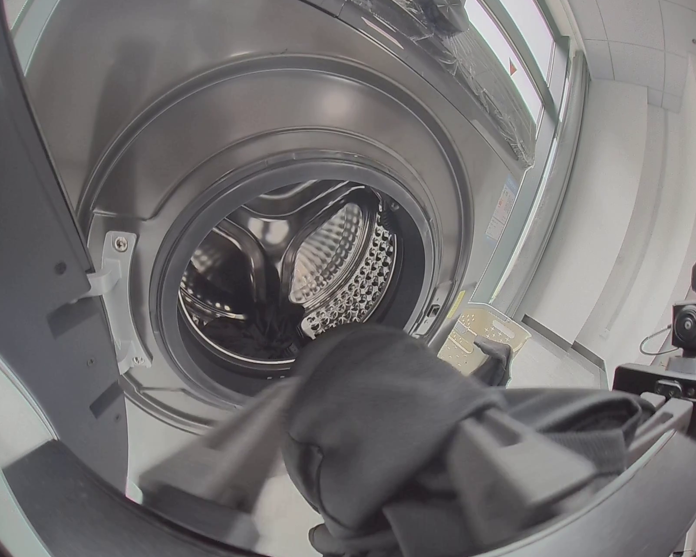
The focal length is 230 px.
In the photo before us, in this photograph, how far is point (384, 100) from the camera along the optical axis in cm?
14.9

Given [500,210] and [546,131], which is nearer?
[500,210]

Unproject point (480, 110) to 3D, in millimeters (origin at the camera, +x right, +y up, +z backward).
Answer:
(145, 182, -182)

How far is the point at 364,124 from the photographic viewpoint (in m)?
0.156

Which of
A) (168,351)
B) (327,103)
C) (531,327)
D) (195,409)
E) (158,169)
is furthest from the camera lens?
(531,327)

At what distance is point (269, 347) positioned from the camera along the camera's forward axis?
391mm

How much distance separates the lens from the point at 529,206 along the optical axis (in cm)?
149.2

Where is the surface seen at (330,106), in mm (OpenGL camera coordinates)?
(-14, 126, -138)

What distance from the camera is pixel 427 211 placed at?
9.16 inches

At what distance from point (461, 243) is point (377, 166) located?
18.2 centimetres

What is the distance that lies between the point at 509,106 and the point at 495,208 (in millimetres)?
149

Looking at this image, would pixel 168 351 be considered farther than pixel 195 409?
No

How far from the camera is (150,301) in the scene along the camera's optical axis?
143 mm

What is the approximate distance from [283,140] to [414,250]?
0.203 meters

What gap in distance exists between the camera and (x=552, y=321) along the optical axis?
162.6cm

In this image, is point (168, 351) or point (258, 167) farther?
point (168, 351)

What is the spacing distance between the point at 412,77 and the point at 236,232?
39.0 cm

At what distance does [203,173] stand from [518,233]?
2.143 m

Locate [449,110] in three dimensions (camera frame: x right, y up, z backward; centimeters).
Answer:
(9.8, 16.2, -17.1)

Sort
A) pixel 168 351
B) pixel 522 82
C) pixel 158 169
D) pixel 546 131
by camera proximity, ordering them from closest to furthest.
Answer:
pixel 158 169
pixel 168 351
pixel 522 82
pixel 546 131

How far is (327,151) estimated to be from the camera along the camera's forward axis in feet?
0.505

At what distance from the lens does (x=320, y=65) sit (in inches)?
4.52

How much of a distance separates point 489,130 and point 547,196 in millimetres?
2038
